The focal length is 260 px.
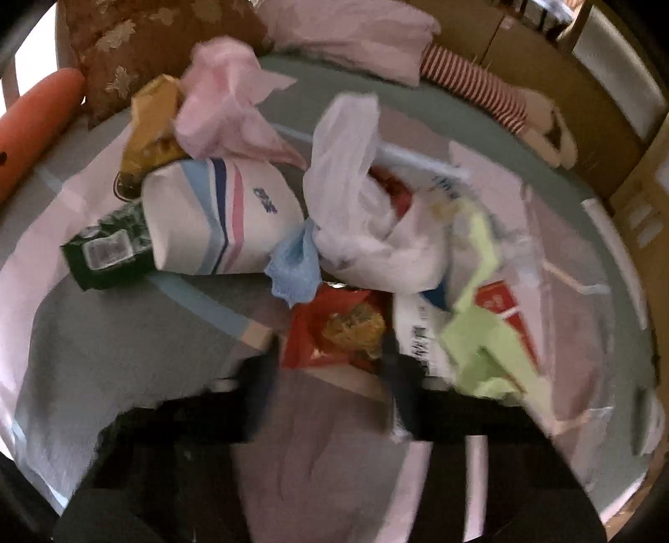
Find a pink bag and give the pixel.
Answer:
(226, 109)

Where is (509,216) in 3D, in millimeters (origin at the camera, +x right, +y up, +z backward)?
(234, 73, -275)

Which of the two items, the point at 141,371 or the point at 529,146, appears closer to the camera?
the point at 141,371

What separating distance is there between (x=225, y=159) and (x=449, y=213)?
0.126 m

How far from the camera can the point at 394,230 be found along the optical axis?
11.3 cm

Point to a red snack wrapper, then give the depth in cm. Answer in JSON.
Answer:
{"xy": [335, 330], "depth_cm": 13.2}

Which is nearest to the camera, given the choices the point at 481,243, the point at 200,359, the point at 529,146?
the point at 481,243

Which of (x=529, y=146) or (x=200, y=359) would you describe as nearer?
(x=200, y=359)

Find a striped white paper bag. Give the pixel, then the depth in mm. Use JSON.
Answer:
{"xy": [222, 217], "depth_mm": 112}

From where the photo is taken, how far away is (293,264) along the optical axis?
0.408ft

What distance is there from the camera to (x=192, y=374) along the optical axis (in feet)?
0.397

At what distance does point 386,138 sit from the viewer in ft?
0.955

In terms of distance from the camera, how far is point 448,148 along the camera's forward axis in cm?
32.6

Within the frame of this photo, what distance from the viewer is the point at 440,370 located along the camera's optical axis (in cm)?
13.0

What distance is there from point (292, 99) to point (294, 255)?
29.6 cm

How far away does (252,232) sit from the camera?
128 millimetres

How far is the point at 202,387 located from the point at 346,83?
508 mm

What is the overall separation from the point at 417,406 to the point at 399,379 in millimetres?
17

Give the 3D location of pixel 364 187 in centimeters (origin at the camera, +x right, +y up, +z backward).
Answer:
(1.4, 3.6, -10.6)

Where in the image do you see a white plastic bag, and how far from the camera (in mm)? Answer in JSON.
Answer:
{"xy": [368, 217], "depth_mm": 110}

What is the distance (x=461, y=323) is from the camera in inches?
5.25
